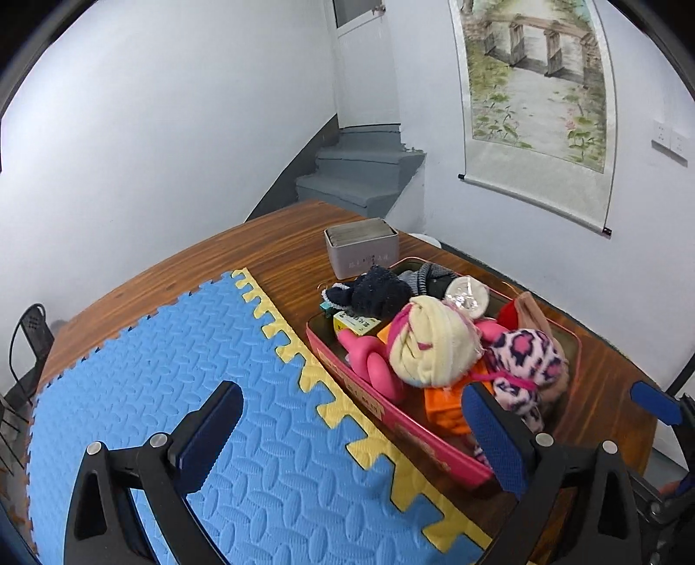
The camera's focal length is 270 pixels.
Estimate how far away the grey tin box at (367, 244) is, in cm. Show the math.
Real size ≈ 11.4 cm
Opposite edges: (328, 255), (398, 237)
Size in the image = √((398 − 328)² + (255 − 237)²) = 72 px
Depth = focal length × real size ÷ size in the image = 270 × 11.4 ÷ 72 = 42.8 cm
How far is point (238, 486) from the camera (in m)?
0.168
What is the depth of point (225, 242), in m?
0.632
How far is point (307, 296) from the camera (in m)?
0.400
